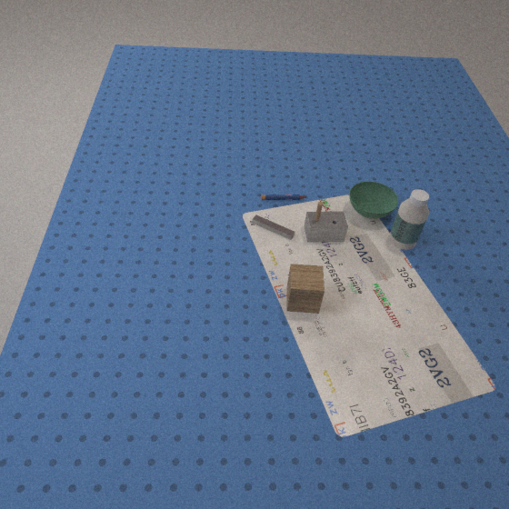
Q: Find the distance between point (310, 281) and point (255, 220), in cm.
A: 20.7
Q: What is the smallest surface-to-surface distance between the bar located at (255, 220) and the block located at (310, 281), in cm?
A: 11.1
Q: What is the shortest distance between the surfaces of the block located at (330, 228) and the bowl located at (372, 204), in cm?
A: 3.0
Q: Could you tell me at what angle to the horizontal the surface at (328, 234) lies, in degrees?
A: 90
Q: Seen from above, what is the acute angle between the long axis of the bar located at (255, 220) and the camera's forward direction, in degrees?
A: 63
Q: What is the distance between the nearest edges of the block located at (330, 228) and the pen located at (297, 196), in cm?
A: 7.3
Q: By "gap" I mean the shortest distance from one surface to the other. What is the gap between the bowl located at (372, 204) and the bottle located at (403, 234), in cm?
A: 1.9
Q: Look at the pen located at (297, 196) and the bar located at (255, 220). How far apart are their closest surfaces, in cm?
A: 5.2
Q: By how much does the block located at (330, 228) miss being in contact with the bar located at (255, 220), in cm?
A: 2.1
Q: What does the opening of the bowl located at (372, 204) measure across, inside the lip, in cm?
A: 9.2
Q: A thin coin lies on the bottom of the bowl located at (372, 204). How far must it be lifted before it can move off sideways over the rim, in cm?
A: 3.4
